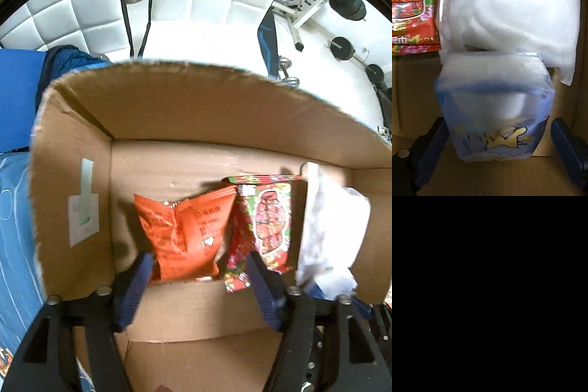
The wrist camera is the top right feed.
How far off is the blue-and-white tissue pack at <495, 105> from whoever took this picture?
=> 9.5 cm
I'm about to grab the blue-and-white tissue pack at <495, 105>. How wide is it?
=> 6.7 cm
